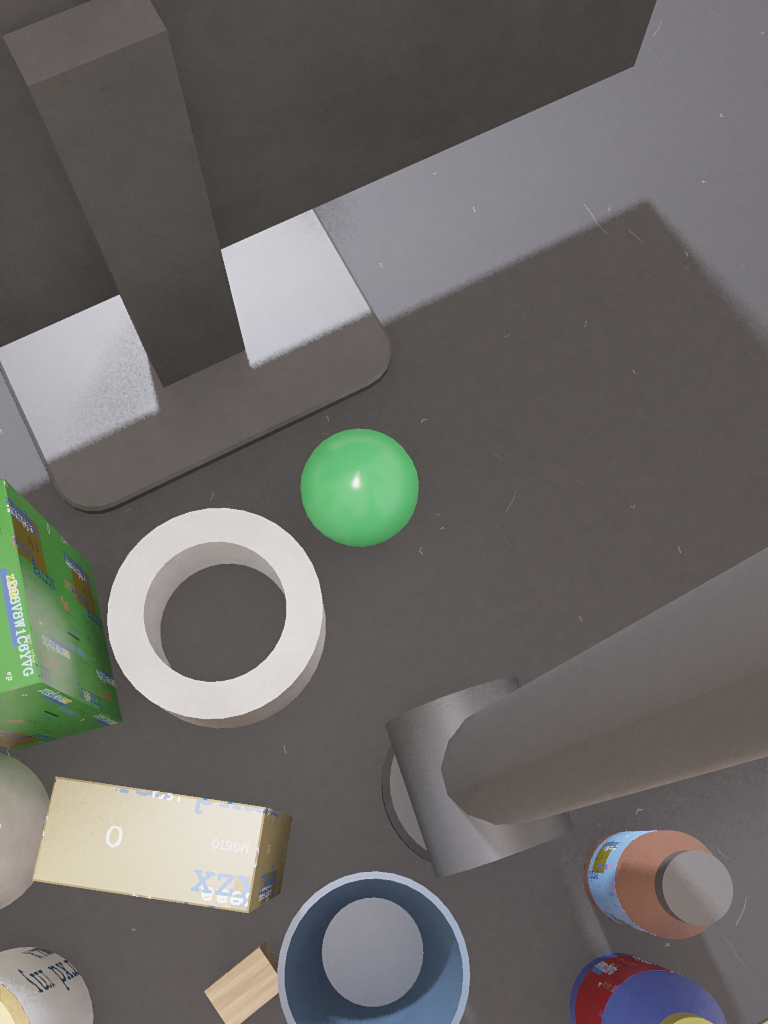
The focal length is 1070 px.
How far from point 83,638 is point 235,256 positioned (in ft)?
0.867

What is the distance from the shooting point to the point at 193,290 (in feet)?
1.852

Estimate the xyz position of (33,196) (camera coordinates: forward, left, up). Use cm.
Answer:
(48.1, 15.8, 14.2)

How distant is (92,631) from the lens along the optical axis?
578 mm

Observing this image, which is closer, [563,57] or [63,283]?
[63,283]

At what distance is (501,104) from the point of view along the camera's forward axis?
600 millimetres

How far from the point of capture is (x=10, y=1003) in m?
0.455

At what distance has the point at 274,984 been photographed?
1.726ft

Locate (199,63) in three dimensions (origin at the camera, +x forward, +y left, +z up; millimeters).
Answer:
(457, 79, 192)

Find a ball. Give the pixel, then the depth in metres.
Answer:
(359, 487), 0.570 metres

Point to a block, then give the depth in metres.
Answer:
[245, 986], 0.526 metres

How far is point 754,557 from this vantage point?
279 mm

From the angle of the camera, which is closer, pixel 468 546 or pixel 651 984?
pixel 651 984

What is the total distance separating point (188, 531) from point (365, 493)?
0.099 meters

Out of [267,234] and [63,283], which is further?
[267,234]

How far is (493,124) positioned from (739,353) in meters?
0.209

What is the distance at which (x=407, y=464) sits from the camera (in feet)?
1.930

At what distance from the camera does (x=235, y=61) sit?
467mm

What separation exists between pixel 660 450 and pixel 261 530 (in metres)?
0.249
